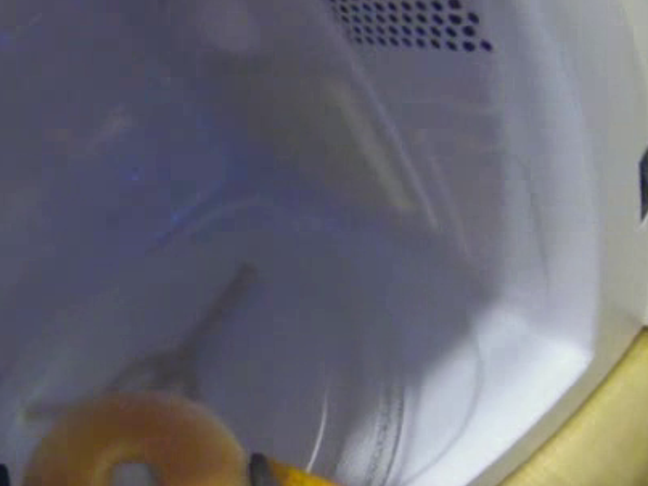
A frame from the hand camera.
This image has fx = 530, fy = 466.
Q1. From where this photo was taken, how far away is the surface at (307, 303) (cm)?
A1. ~23.1 cm

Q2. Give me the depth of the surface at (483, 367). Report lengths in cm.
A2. ~17.2 cm

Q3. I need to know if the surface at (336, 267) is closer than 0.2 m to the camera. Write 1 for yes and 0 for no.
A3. 0

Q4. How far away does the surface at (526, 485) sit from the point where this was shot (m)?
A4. ~0.169 m

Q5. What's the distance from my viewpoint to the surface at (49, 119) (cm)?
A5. ~24.2 cm

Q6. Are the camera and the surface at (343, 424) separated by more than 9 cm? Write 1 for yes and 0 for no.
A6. 1

